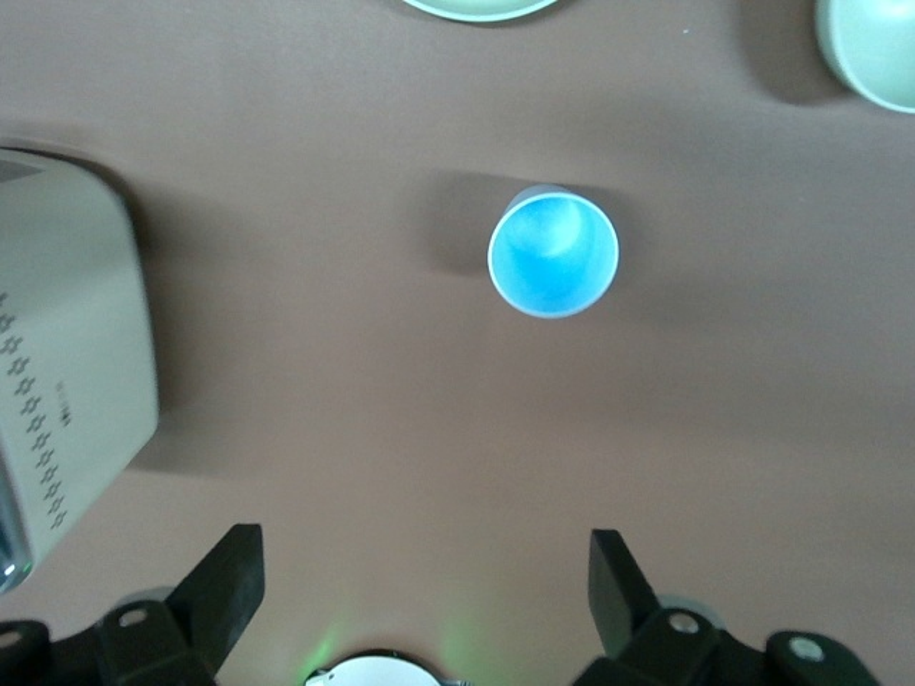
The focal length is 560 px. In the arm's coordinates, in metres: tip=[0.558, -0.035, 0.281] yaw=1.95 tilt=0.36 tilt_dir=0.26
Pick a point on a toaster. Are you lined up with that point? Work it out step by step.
Toaster: at (65, 372)
Going straight down, the gripper lands at: (462, 269)
Offset right in the picture ≈ -0.244 m
Offset up in the picture ≈ -0.029 m
Picture right, in the arm's axes = (cos(yaw), sin(yaw)) = (cos(1.95), sin(1.95)) = (-0.370, 0.929)
Picture up, in the arm's axes = (-sin(yaw), cos(yaw)) = (-0.929, -0.370)
Move = offset right × picture right + offset up × picture up = -0.244 × (-0.370, 0.929) + (-0.029) × (-0.929, -0.370) = (0.117, -0.216) m
Target = tip + move = (0.558, -0.035) + (0.117, -0.216) = (0.675, -0.251) m
Distance to move = √(0.117² + (-0.216)²) = 0.246 m
Lined up (within 0.02 m)? 0.246 ≥ 0.02, so no
